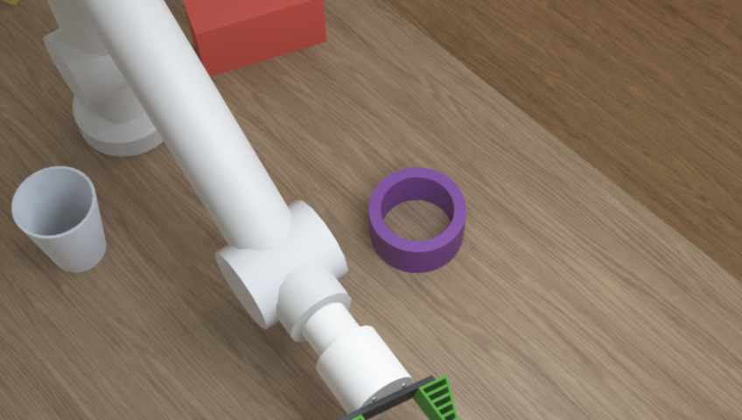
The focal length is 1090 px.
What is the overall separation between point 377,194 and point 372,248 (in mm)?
61

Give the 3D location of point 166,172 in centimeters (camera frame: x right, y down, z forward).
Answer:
(-22.6, -4.1, 120.9)

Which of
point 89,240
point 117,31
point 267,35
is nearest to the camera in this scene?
point 117,31

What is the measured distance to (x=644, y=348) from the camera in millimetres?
1096

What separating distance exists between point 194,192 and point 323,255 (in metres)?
0.241

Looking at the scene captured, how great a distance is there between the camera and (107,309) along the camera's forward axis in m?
1.128

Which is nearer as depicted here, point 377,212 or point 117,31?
point 117,31

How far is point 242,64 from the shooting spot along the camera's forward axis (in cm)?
127.4

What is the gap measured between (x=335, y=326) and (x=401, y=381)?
78 millimetres

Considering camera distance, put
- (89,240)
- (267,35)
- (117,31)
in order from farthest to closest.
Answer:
(267,35) → (89,240) → (117,31)

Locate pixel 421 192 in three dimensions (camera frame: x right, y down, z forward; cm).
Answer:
(5.4, -1.9, 117.0)

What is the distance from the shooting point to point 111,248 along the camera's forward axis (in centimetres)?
116.3

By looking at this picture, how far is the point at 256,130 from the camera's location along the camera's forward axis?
123.4cm

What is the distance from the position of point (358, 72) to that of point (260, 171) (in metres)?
0.308

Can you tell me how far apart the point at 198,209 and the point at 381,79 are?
10.38 inches

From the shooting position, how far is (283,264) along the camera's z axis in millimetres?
1003

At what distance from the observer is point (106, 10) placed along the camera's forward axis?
93.1 cm

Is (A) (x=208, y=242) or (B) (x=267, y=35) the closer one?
(A) (x=208, y=242)

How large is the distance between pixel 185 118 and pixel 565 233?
1.424 feet

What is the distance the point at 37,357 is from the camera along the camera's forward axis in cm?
110.3

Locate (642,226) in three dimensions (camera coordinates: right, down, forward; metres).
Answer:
(0.290, 0.017, 1.164)

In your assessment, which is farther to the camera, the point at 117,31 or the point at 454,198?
the point at 454,198

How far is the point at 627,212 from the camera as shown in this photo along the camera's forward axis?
46.19 inches
